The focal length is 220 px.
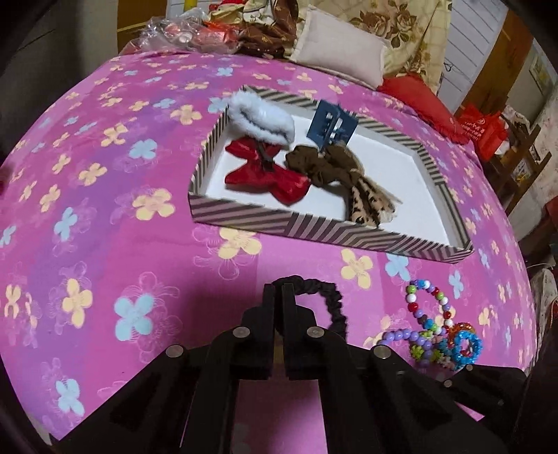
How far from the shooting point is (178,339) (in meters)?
0.125

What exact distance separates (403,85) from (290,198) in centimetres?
85.8

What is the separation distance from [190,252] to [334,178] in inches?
5.95

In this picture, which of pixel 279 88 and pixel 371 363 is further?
pixel 279 88

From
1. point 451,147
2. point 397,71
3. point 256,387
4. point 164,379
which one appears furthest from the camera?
point 397,71

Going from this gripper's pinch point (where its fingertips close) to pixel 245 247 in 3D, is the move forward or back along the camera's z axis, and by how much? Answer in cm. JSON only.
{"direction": "forward", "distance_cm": 4.3}

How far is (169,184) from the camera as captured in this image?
0.618 ft

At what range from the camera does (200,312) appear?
139mm

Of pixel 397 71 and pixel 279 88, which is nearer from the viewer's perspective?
pixel 279 88

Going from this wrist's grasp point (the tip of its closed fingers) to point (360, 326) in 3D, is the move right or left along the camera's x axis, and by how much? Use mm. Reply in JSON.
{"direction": "right", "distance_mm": 67}

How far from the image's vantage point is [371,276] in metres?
0.184

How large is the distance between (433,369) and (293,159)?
268 mm

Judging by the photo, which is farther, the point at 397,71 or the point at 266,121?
the point at 397,71

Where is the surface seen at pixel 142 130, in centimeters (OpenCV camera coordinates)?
(-18.5, -14.1, 22.2)

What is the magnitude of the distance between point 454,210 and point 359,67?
75.1 cm

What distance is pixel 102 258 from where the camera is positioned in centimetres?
13.6

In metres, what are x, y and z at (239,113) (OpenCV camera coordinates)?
(-0.041, -0.124, 0.193)

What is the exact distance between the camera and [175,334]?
12.6 cm

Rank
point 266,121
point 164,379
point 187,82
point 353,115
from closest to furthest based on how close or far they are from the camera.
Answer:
point 164,379, point 266,121, point 353,115, point 187,82

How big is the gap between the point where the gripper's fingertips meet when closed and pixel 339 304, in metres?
0.060

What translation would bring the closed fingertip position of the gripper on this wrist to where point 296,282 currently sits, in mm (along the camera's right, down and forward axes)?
(14, 2, 33)

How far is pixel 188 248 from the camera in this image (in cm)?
16.1

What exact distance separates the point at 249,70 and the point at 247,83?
10.8 cm

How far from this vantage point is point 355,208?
189 mm

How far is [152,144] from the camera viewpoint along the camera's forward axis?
21.1 cm

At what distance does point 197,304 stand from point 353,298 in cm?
12.5

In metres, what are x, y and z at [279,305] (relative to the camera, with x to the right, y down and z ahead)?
(0.000, 0.038, 0.112)
